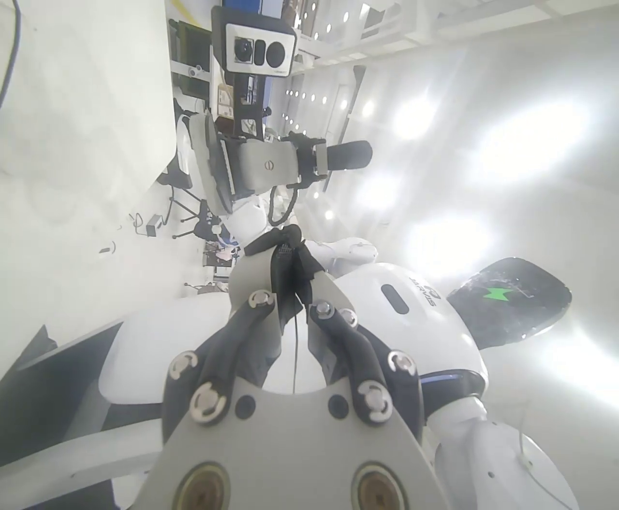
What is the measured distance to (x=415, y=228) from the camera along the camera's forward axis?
10.695 feet

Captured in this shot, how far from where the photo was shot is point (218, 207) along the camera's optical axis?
0.649ft

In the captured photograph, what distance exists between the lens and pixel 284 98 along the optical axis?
22.403 feet

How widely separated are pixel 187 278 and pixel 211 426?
3.816 meters

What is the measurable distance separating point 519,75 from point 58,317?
421.0 cm

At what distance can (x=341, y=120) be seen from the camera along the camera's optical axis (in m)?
5.628

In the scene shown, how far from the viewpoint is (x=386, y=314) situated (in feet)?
1.244

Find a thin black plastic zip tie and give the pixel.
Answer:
(296, 347)

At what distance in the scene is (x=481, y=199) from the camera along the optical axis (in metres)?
2.417

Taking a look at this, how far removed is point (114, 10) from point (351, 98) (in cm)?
622.3

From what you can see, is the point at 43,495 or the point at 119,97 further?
the point at 119,97

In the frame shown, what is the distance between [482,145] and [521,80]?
66.3 centimetres

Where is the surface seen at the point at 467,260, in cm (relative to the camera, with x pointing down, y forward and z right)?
(8.2, 242.4, 191.2)

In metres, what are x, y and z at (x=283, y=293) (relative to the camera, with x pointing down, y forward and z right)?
(0.023, 0.120, -0.008)

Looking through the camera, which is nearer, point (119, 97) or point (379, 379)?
point (379, 379)

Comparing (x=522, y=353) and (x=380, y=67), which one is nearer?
(x=522, y=353)

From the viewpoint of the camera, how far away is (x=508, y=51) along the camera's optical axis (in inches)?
92.88

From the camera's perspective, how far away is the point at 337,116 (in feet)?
18.770
